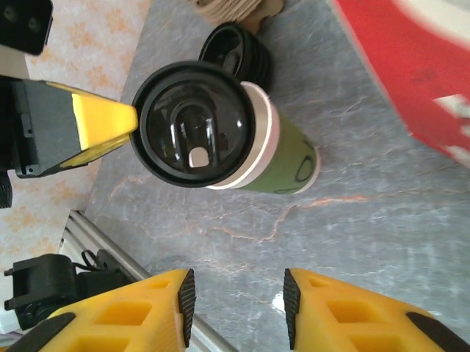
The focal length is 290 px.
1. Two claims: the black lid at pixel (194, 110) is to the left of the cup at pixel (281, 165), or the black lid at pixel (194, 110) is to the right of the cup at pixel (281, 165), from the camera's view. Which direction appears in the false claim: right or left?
Right.
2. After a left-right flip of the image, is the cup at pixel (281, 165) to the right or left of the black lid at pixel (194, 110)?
Left.
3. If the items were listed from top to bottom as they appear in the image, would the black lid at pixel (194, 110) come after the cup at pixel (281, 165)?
No.
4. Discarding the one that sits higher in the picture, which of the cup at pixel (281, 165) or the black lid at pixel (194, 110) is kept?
The cup.
